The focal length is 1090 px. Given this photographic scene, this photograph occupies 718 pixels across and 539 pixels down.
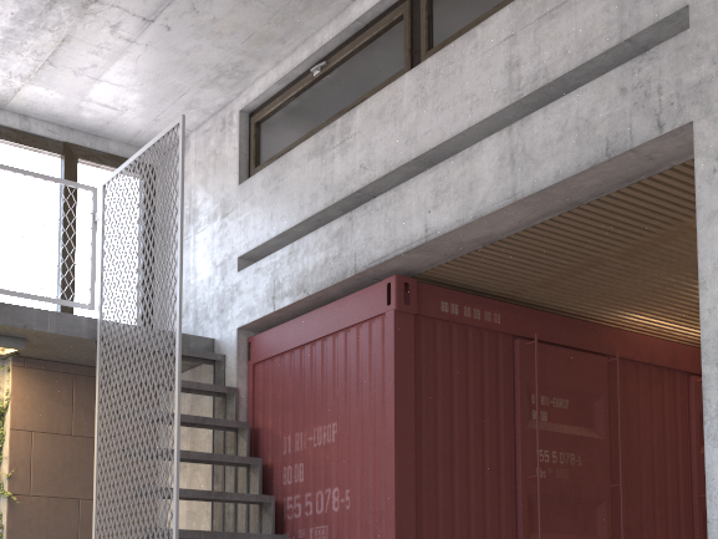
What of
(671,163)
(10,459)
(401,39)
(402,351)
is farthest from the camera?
(10,459)

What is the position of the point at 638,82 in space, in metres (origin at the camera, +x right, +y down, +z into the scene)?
(1.34, -0.88, 5.46)

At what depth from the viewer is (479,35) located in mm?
6608

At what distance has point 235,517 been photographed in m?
8.02

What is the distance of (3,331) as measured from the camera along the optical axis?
26.3ft

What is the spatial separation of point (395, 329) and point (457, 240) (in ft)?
2.36

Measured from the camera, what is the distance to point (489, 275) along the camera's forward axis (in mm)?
7251

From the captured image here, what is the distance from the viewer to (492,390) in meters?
7.33

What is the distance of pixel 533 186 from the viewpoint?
234 inches

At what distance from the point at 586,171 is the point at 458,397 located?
204 cm

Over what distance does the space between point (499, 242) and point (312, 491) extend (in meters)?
2.18

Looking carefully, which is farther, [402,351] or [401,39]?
[401,39]

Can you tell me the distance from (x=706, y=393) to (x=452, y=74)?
110 inches

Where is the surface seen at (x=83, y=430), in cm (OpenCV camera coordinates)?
(-220, 127, 880)

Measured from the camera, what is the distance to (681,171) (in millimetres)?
5709

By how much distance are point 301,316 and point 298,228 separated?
0.64 m

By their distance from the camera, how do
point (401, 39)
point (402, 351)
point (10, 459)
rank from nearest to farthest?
1. point (402, 351)
2. point (401, 39)
3. point (10, 459)

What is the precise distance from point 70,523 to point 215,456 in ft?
5.48

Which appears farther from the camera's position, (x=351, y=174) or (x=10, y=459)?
(x=10, y=459)

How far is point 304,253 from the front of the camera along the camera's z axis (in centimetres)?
785

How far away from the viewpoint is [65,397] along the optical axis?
28.9 ft

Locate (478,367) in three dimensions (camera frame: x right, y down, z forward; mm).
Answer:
(797, 644, 7312)

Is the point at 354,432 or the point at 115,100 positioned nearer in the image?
the point at 354,432
